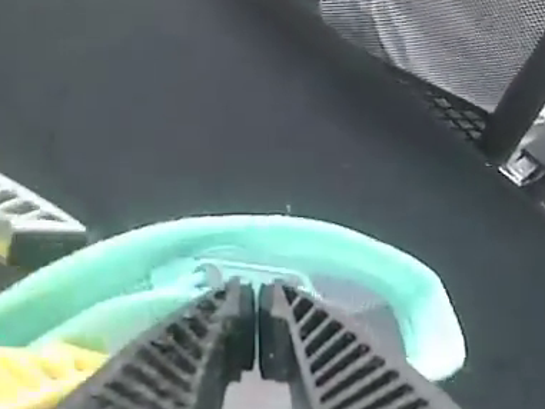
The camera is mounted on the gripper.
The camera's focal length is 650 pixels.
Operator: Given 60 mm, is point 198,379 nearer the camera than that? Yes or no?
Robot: no
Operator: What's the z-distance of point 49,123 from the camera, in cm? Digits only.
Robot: 43.5
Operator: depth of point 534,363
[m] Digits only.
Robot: 0.402
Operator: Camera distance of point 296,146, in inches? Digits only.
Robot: 18.6
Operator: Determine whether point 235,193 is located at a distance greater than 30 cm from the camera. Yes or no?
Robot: yes
